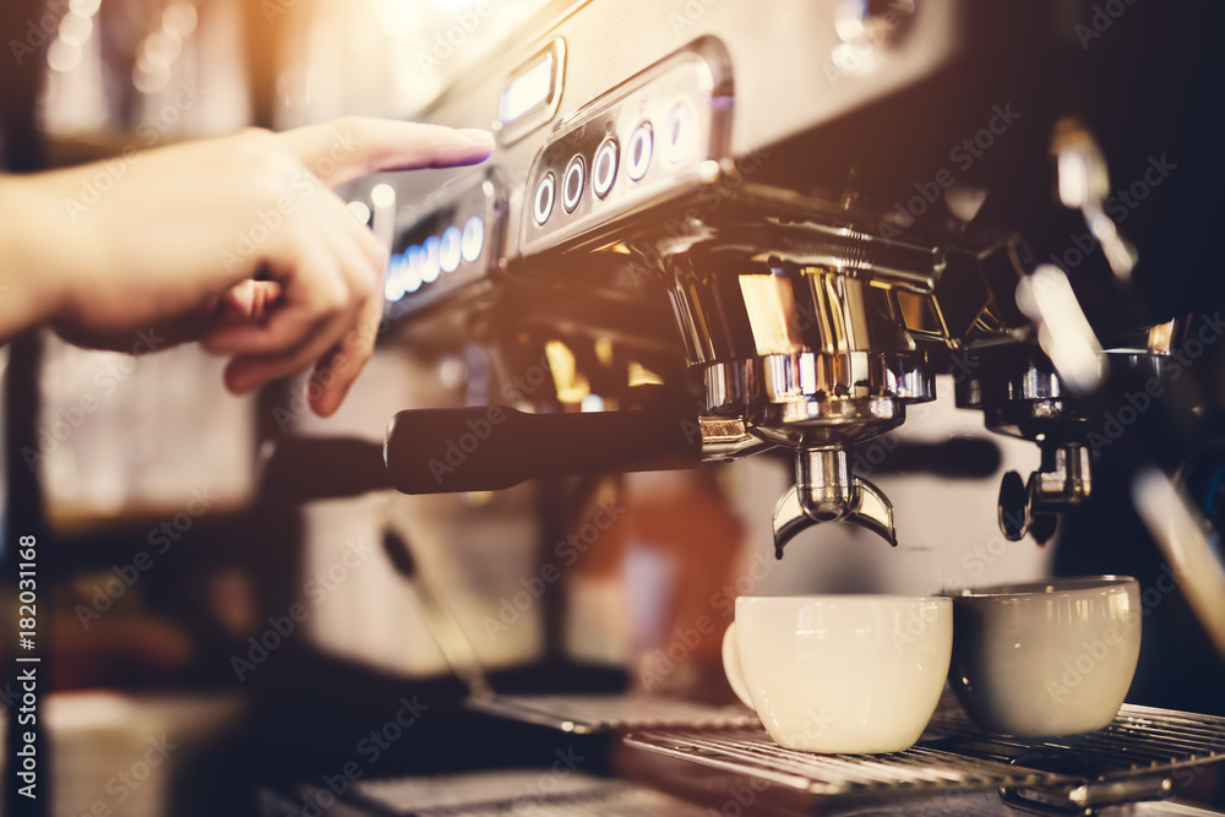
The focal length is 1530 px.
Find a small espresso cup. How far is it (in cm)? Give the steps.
Position in the image: (840, 669)
Opposite edges: (723, 666), (946, 669)
Size in pixels = sqrt((946 - 723)^2 + (669 - 666)^2) = 223 px
Real size: about 8.3 cm
Distance = focal length * real size / size in pixels = 1530 * 8.3 / 223 = 56.9 cm
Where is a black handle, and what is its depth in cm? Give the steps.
Position in the image: (531, 445)
Opposite edges: (384, 452), (700, 437)
Size in pixels = sqrt((700 - 384)^2 + (452 - 437)^2) = 316 px
Real size: about 11.8 cm
Distance = focal length * real size / size in pixels = 1530 * 11.8 / 316 = 57.1 cm
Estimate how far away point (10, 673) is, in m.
0.733
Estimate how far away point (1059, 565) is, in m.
0.730
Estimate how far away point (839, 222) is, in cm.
56.0
